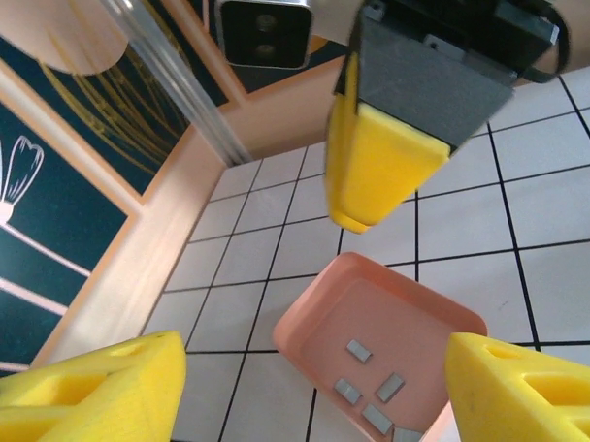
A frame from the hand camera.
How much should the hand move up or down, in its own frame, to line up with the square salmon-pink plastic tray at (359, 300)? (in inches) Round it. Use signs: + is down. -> 8
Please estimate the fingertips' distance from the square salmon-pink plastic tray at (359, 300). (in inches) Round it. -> 13
